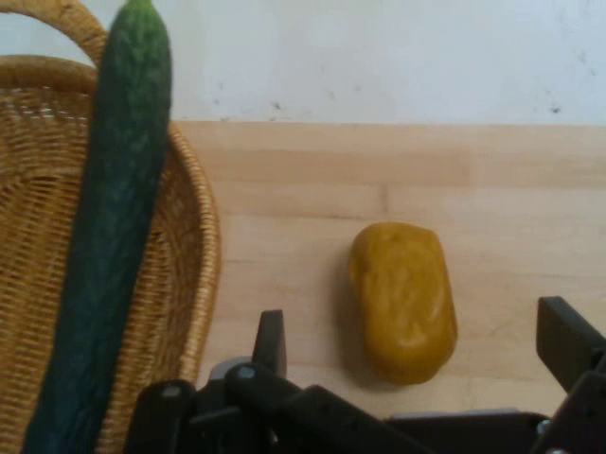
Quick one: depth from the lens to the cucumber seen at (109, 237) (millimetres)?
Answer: 289 millimetres
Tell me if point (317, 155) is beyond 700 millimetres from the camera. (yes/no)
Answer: No
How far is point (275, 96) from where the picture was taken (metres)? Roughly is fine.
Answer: 0.43 metres
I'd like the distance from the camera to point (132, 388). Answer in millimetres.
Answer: 339 millimetres
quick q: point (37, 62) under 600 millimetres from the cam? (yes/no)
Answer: Yes
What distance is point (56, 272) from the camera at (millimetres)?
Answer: 368 millimetres
